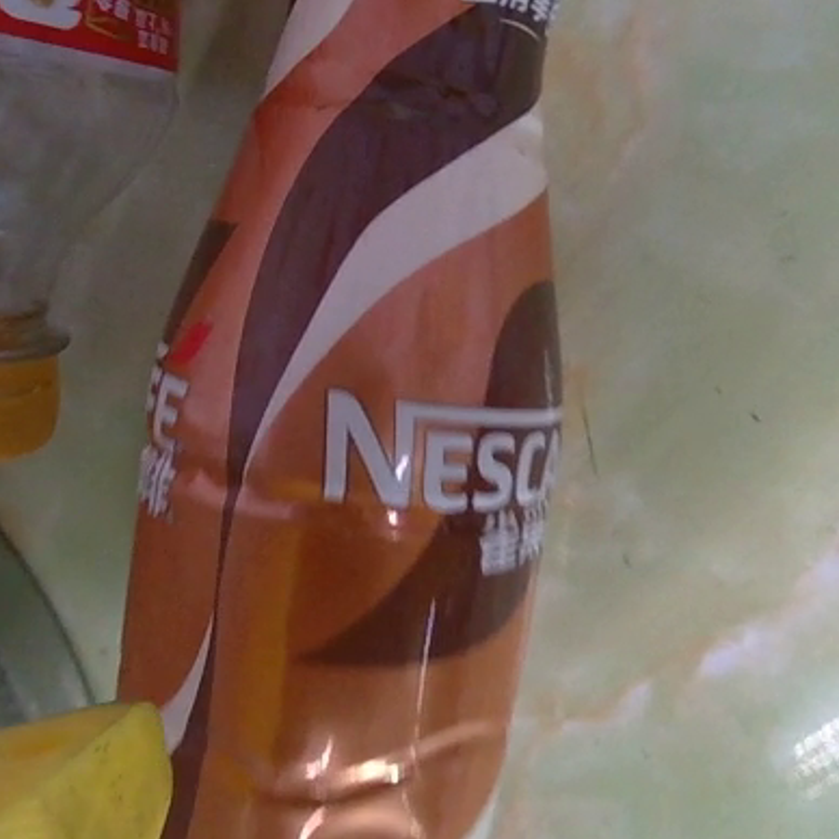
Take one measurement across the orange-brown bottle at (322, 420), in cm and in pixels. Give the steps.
True span ≈ 5.3 cm
Endpoints: (150, 403), (558, 445)
Span in the image = √((558 − 150)² + (445 − 403)²) = 410 px
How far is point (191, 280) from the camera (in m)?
0.107
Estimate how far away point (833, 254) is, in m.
0.134
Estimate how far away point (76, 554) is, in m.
0.176
